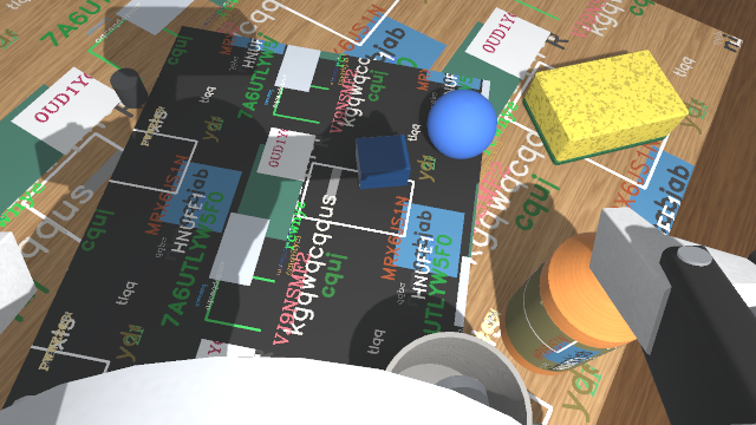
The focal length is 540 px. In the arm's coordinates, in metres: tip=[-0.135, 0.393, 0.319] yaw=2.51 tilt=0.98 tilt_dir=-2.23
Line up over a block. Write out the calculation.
Block: at (382, 162)
Spot straight below the gripper: (335, 412)
Gap right in the picture ≈ 0.038 m
Gap up in the picture ≈ 0.179 m
Picture right, in the arm's axes = (cos(yaw), sin(yaw)) = (cos(2.51), sin(2.51)) = (-0.807, 0.590)
Picture up, in the arm's axes = (-sin(yaw), cos(yaw)) = (-0.590, -0.807)
Move = gap right × picture right + gap up × picture up = 0.038 × (-0.807, 0.590) + 0.179 × (-0.590, -0.807) = (-0.136, -0.122) m
Goal = tip + move = (-0.135, 0.393) + (-0.136, -0.122) = (-0.271, 0.271) m
Distance to move = √((-0.136)² + (-0.122)²) = 0.183 m
Lined up before the move (within 0.02 m)? 0.183 ≥ 0.02, so no
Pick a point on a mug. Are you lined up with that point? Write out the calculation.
Mug: at (469, 361)
Spot straight below the gripper: (335, 412)
Gap right in the picture ≈ 0.085 m
Gap up in the picture ≈ 0.023 m
Picture right, in the arm's axes = (cos(yaw), sin(yaw)) = (cos(2.51), sin(2.51)) = (-0.807, 0.590)
Picture up, in the arm's axes = (-sin(yaw), cos(yaw)) = (-0.590, -0.807)
Move = gap right × picture right + gap up × picture up = 0.085 × (-0.807, 0.590) + 0.023 × (-0.590, -0.807) = (-0.082, 0.032) m
Goal = tip + move = (-0.135, 0.393) + (-0.082, 0.032) = (-0.217, 0.425) m
Distance to move = √((-0.082)² + 0.032²) = 0.088 m
Lined up (within 0.02 m)? 0.088 ≥ 0.02, so no
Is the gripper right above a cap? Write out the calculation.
Cap: at (129, 87)
Spot straight below the gripper: (335, 412)
Gap right in the picture ≈ -0.165 m
Gap up in the picture ≈ 0.253 m
Picture right, in the arm's axes = (cos(yaw), sin(yaw)) = (cos(2.51), sin(2.51)) = (-0.807, 0.590)
Picture up, in the arm's axes = (-sin(yaw), cos(yaw)) = (-0.590, -0.807)
Move = gap right × picture right + gap up × picture up = -0.165 × (-0.807, 0.590) + 0.253 × (-0.590, -0.807) = (-0.016, -0.302) m
Goal = tip + move = (-0.135, 0.393) + (-0.016, -0.302) = (-0.151, 0.091) m
Distance to move = √((-0.016)² + (-0.302)²) = 0.302 m
Lined up (within 0.02 m)? 0.302 ≥ 0.02, so no
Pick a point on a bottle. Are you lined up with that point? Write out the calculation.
Bottle: at (562, 313)
Spot straight below the gripper: (335, 412)
Gap right in the picture ≈ 0.125 m
Gap up in the picture ≈ 0.036 m
Picture right, in the arm's axes = (cos(yaw), sin(yaw)) = (cos(2.51), sin(2.51)) = (-0.807, 0.590)
Picture up, in the arm's axes = (-sin(yaw), cos(yaw)) = (-0.590, -0.807)
Move = gap right × picture right + gap up × picture up = 0.125 × (-0.807, 0.590) + 0.036 × (-0.590, -0.807) = (-0.122, 0.045) m
Goal = tip + move = (-0.135, 0.393) + (-0.122, 0.045) = (-0.257, 0.438) m
Distance to move = √((-0.122)² + 0.045²) = 0.130 m
Lined up (within 0.02 m)? 0.130 ≥ 0.02, so no
